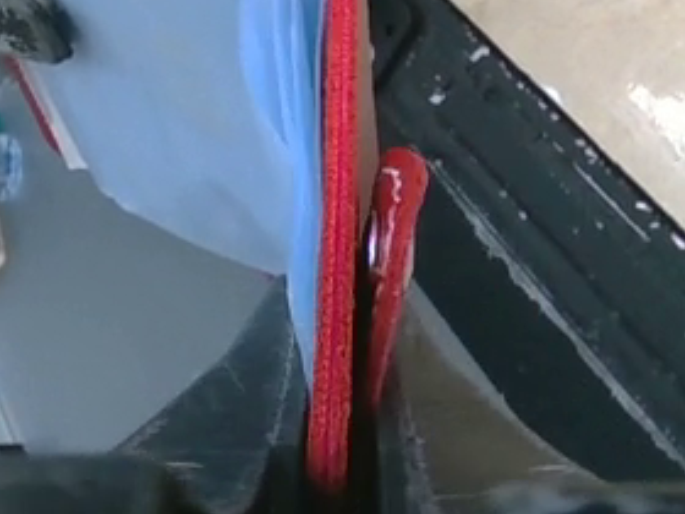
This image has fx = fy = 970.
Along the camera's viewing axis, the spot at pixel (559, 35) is 415 millimeters out.
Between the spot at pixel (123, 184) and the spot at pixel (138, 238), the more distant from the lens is the spot at pixel (138, 238).
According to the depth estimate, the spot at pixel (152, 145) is 181 millimeters from the camera.
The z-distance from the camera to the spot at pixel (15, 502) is 35 millimeters.
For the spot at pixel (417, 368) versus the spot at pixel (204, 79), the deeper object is the spot at pixel (204, 79).
